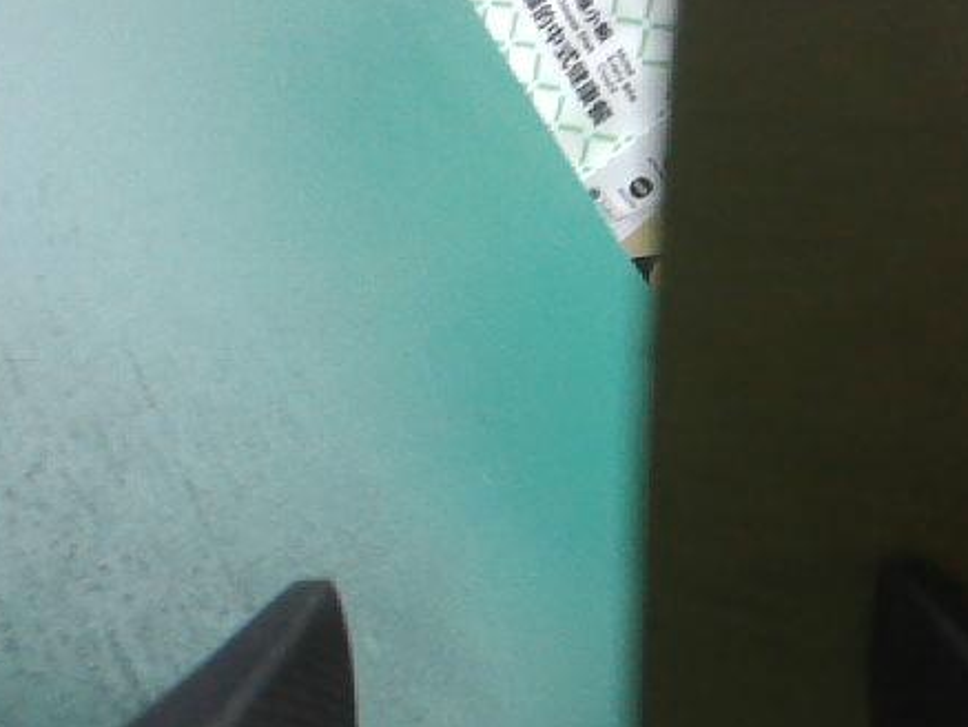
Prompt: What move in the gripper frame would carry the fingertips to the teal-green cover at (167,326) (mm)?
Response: 168 to the left, 68 down, 310 forward

